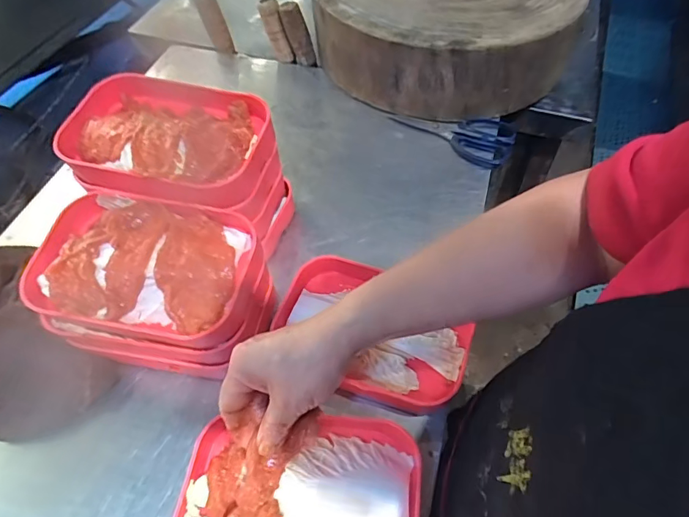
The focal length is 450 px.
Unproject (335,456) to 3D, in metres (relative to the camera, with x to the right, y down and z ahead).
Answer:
(-0.005, 0.168, 0.393)

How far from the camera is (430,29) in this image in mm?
564

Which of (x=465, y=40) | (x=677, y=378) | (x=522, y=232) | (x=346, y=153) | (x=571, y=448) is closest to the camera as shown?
(x=677, y=378)

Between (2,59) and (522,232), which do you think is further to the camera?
(2,59)

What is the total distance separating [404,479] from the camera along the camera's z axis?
385 mm

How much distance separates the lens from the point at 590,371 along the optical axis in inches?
8.39

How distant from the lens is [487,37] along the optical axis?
540 mm

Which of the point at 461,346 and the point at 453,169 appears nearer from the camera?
the point at 461,346

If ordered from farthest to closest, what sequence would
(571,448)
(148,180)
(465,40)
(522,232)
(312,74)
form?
(312,74) → (465,40) → (148,180) → (522,232) → (571,448)

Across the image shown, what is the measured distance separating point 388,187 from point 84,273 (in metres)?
0.34

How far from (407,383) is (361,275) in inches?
4.91

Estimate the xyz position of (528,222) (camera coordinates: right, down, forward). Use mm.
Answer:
(132, -26, 311)

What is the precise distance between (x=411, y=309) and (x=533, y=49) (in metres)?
0.43

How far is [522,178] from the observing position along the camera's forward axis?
794 millimetres

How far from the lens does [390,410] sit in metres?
0.43

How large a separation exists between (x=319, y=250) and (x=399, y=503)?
0.28 metres

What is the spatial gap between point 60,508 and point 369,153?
0.49m

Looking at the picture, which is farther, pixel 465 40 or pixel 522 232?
pixel 465 40

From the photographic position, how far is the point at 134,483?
42.2 centimetres

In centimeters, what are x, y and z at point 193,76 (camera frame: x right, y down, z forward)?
(-22.5, -27.9, 72.0)

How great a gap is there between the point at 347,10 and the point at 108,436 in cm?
54.8

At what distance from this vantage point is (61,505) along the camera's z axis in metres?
0.42

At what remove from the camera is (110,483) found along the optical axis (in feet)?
1.40
